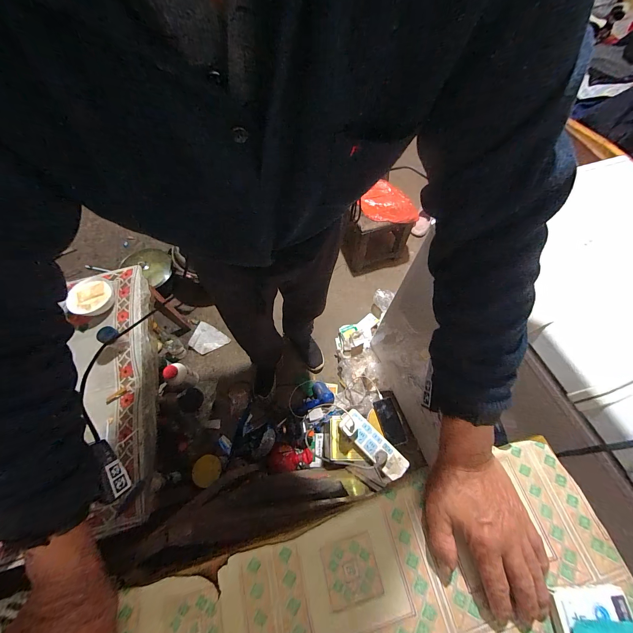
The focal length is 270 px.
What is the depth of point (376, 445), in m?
0.827
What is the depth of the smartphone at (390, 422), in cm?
100.2
